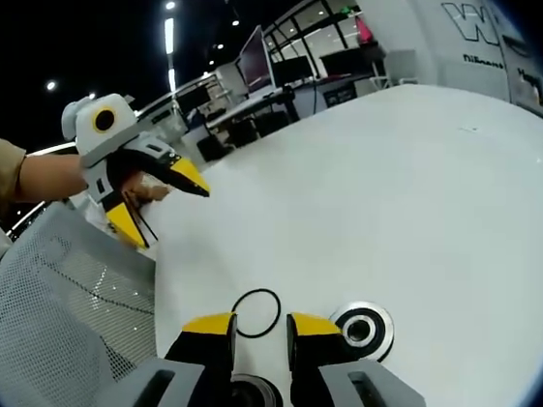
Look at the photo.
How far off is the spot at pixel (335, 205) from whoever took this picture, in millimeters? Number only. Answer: 218
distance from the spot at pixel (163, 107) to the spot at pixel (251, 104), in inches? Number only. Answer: 171.9
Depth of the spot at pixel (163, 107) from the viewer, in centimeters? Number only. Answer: 375.1
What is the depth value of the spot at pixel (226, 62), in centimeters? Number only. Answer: 380.7
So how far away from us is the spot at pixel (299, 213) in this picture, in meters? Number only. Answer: 0.232
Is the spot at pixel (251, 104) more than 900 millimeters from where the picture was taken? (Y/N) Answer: N
